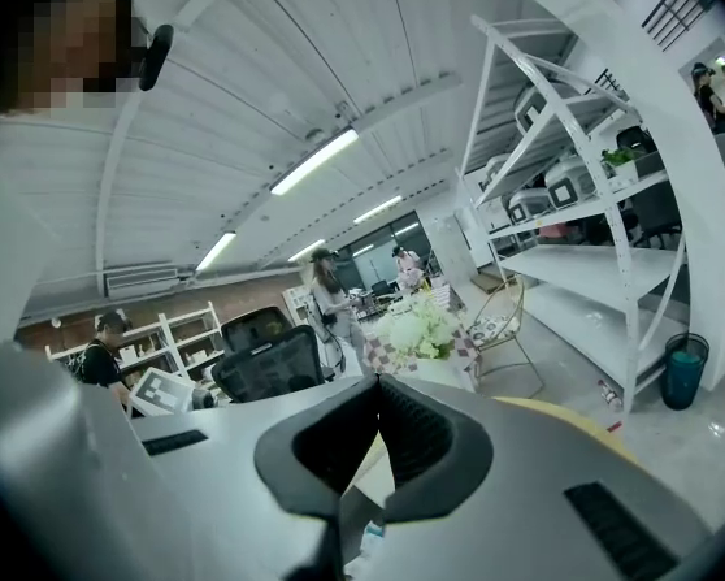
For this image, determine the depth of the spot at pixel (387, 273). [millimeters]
5025
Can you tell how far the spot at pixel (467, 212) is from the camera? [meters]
4.38
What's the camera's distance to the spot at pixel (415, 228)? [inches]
185
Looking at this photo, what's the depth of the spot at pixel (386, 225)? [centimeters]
482
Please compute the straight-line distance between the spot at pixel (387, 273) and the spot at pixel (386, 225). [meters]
1.25
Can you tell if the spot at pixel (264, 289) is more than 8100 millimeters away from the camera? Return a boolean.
false
